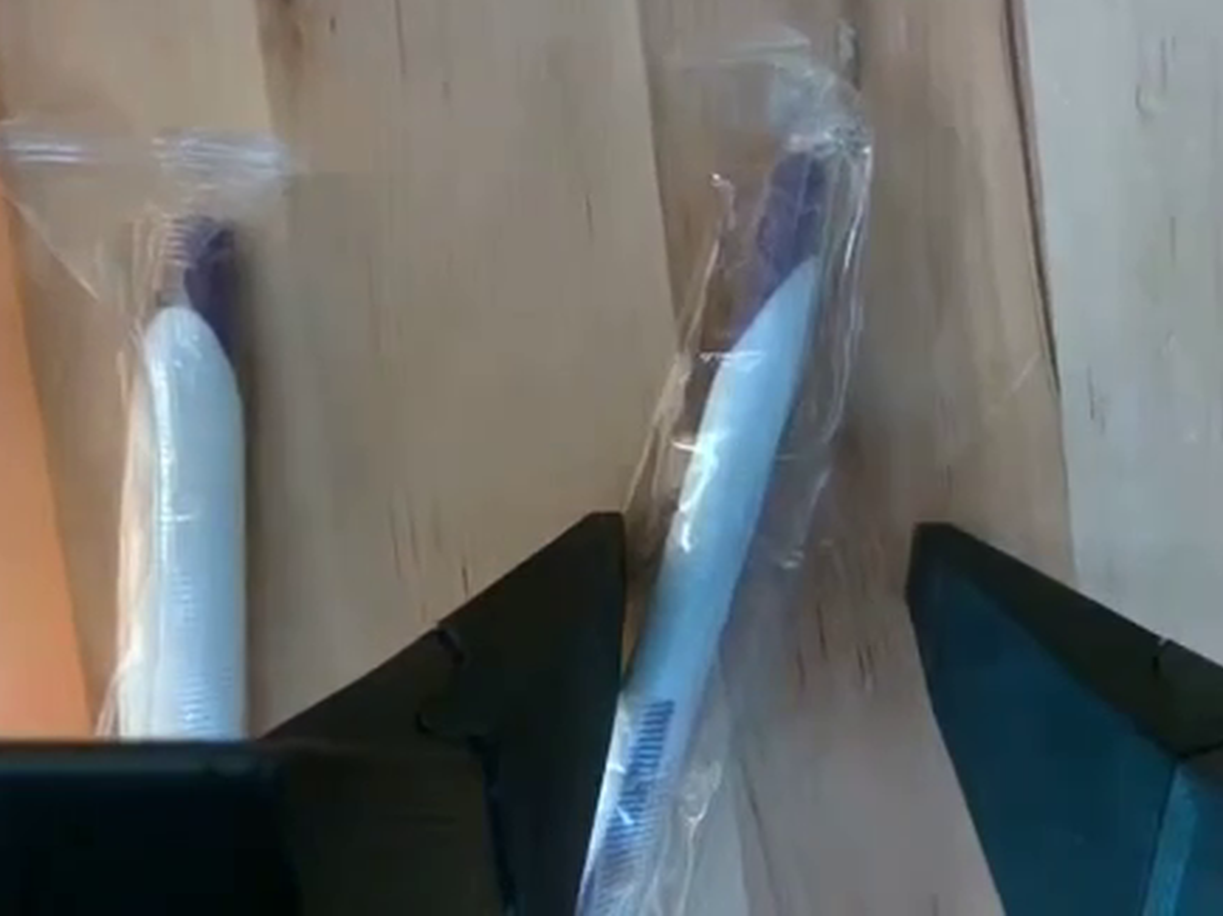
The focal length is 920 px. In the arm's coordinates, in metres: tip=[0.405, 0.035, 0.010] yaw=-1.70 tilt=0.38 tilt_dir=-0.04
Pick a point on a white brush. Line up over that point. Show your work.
White brush: pixel (725, 480)
Going straight down, the gripper lands at: (774, 575)
Gap right in the picture ≈ -0.006 m
Gap up in the picture ≈ 0.011 m
Picture right, in the arm's axes = (cos(yaw), sin(yaw)) = (cos(-1.70), sin(-1.70)) = (-0.129, -0.992)
Picture up, in the arm's axes = (-sin(yaw), cos(yaw)) = (0.992, -0.129)
Move = gap right · picture right + gap up · picture up = -0.006 · (-0.129, -0.992) + 0.011 · (0.992, -0.129) = (0.012, 0.005) m
Target = tip + move = (0.405, 0.035) + (0.012, 0.005) = (0.417, 0.040) m
Length of the move = √(0.012² + 0.005²) = 0.013 m
Lined up to begin with (within 0.02 m)? 0.013 < 0.02, so yes
